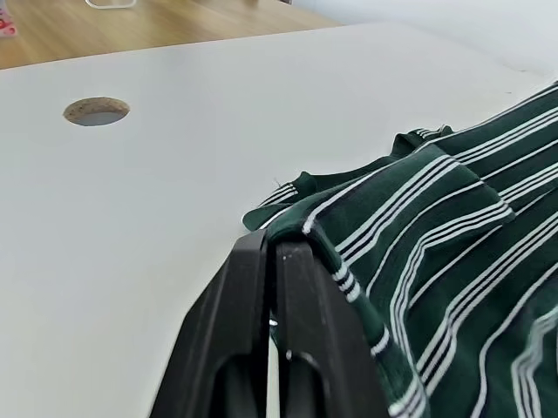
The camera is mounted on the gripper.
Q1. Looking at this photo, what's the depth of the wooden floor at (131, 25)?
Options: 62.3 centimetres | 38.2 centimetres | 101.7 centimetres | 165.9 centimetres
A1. 38.2 centimetres

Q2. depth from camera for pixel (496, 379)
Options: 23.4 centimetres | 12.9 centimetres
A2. 12.9 centimetres

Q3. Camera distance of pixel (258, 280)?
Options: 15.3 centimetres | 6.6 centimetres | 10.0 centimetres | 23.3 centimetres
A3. 6.6 centimetres

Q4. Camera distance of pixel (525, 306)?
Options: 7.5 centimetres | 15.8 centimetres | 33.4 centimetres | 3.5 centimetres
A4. 15.8 centimetres

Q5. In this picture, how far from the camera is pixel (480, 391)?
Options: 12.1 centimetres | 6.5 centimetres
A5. 12.1 centimetres

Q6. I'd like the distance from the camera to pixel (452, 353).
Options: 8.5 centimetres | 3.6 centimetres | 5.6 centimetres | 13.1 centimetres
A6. 13.1 centimetres

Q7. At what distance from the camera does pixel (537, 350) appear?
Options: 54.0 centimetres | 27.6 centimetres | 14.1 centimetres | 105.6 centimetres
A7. 14.1 centimetres

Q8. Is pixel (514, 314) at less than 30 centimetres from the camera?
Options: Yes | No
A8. Yes

